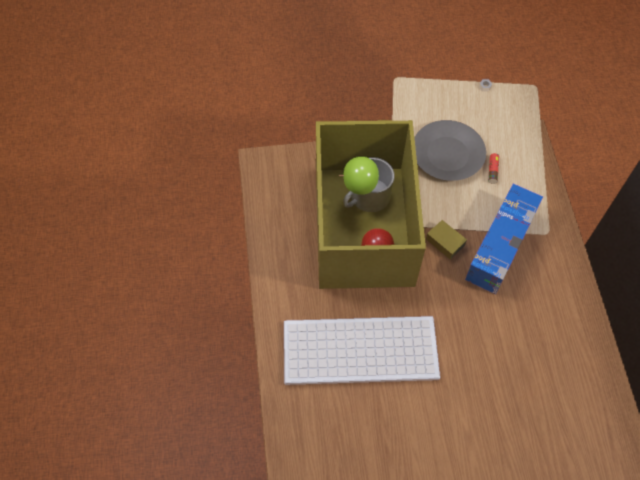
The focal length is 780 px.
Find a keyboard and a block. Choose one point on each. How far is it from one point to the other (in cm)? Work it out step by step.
Keyboard: pixel (360, 350), depth ≈ 152.4 cm
Block: pixel (446, 239), depth ≈ 163.0 cm
Offset in the image plane ≈ 28.7 cm
Depth offset = 163.0 - 152.4 = 10.6 cm
Straight-line distance = √(offset in the image plane² + depth offset²) = √(28.7² + 10.6²) = 30.6 cm
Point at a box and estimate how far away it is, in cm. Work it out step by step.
Pixel: (503, 238)
Edges: (479, 286), (527, 190)
Size in pixels = √((527 - 479)² + (286 - 190)²) = 107 px
Real size ≈ 23.2 cm
Distance = focal length · real size / size in pixels = 780 · 23.2 / 107 = 169.1 cm
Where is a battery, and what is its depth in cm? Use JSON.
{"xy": [493, 168], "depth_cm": 172.4}
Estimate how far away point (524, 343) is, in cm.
155.1
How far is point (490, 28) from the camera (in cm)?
310.8
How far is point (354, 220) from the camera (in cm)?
167.8
